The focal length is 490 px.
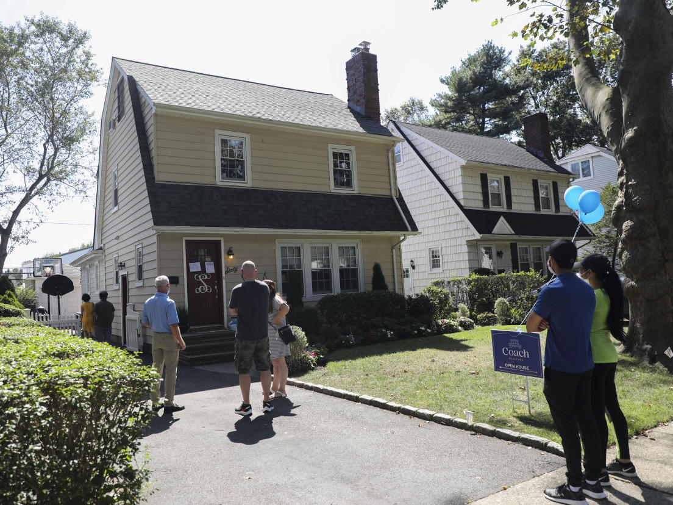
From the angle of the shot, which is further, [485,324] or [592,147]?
[592,147]

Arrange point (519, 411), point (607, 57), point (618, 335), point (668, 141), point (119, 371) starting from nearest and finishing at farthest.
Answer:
point (119, 371), point (618, 335), point (519, 411), point (668, 141), point (607, 57)

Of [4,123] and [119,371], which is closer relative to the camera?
[119,371]

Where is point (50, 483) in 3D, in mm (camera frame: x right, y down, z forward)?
(-1752, 1415, 2928)

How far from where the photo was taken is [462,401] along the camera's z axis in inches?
268

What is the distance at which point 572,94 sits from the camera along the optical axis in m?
43.1

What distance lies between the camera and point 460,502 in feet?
12.9

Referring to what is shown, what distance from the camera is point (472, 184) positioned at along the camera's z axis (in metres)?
21.4

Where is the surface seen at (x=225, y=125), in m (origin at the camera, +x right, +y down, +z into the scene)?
(-3.22, -3.69, 14.08)

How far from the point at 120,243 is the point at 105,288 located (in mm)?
3160

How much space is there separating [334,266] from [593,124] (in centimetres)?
3641

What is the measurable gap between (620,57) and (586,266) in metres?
6.98

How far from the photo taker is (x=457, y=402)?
674 cm

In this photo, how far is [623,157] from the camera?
9.22 metres

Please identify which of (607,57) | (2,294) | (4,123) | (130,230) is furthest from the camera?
(4,123)

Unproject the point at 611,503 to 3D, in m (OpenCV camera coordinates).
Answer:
(2.12, 1.93, 3.83)

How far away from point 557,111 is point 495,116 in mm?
6764

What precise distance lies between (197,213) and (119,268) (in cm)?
525

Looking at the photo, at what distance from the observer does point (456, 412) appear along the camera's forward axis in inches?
246

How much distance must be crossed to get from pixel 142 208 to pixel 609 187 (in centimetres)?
2075

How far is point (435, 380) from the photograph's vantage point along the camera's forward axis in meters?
8.27

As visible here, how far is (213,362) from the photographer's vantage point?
460 inches

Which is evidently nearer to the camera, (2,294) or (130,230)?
(130,230)
